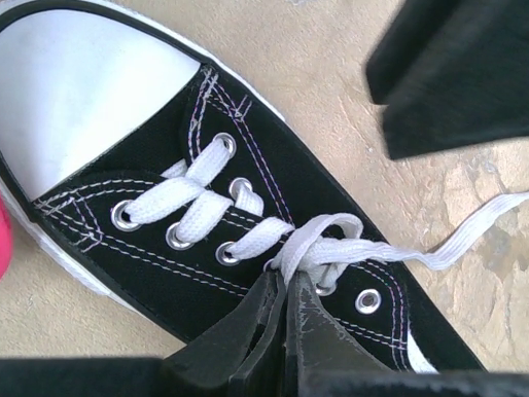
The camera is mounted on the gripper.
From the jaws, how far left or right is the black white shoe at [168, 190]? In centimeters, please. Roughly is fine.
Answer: 4 cm left
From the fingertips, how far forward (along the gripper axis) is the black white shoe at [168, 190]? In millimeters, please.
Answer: 12 mm
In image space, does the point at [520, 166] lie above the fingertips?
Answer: yes
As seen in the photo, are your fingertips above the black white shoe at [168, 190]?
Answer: no
